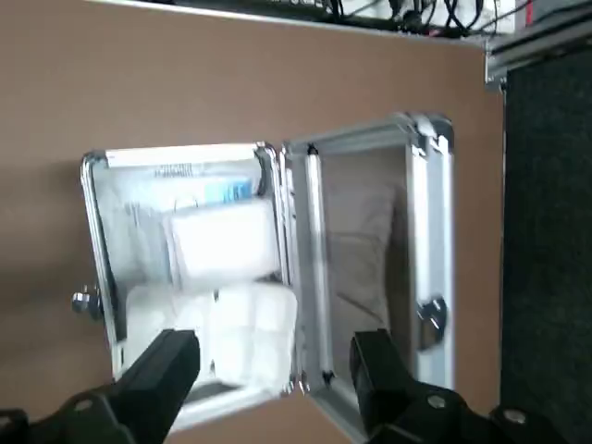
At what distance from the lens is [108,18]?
366mm

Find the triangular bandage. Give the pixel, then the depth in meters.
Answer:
(252, 331), 0.344 meters

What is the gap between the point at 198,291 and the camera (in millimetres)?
338

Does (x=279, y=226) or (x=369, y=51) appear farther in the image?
(x=369, y=51)

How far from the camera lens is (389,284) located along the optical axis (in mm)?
256

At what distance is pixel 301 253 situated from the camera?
0.345 meters

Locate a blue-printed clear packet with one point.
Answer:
(227,191)

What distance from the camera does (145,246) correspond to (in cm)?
31.8

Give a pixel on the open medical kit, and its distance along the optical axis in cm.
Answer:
[104,250], 29.7 cm

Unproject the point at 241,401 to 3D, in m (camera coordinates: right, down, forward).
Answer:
(-0.056, 0.172, 0.347)

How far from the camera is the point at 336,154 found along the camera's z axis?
1.022ft

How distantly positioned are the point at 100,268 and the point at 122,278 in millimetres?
33

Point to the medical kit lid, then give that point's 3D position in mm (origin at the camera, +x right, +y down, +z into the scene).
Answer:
(432, 269), at (78, 26, 208)

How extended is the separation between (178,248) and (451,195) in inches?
9.16

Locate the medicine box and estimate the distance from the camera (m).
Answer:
[225, 244], 0.325 m

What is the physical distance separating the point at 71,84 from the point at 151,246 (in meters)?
0.192

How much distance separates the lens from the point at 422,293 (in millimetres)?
206

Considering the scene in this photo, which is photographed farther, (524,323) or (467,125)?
(524,323)

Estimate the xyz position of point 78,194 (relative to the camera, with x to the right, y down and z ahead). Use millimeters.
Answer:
(-230, -32, 370)

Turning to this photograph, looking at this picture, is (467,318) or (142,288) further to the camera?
(467,318)

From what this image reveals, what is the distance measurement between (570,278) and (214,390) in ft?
1.968

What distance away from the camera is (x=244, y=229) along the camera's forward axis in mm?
327
